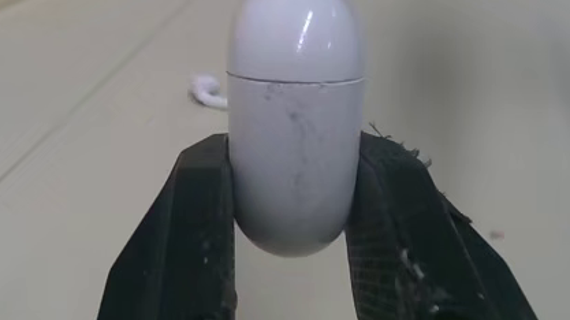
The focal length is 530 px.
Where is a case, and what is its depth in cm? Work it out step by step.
Pixel: (295, 119)
Edges: (228, 116), (361, 116)
Size in pixels = 361 - 228 = 133 px
Real size ~ 2.0 cm
Depth = focal length * real size / size in pixels = 530 * 2.0 / 133 = 8.0 cm
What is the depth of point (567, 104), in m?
0.280
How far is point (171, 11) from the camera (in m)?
0.373
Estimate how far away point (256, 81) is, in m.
0.075
